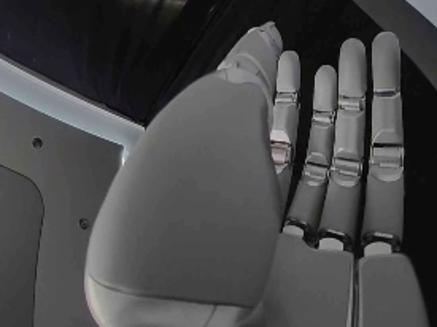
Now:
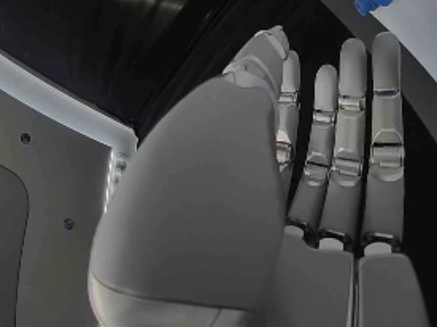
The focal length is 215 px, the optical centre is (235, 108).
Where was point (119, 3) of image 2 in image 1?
[123, 4]
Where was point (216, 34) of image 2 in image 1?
[223, 24]
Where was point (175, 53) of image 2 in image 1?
[182, 47]
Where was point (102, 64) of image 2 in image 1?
[110, 63]
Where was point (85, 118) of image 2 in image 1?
[95, 118]
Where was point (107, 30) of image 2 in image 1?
[113, 30]
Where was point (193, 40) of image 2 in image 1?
[199, 33]
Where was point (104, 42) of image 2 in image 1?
[111, 41]
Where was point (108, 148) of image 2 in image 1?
[120, 147]
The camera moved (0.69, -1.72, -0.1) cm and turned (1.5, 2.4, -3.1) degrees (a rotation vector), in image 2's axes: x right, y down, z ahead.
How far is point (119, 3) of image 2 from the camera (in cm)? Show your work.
In image 1: (123, 4)
Lens distortion: too large to triangulate
Depth ~ 97.1 cm
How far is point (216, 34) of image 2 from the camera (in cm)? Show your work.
In image 1: (223, 24)
Lens distortion: too large to triangulate
Depth ~ 113.7 cm
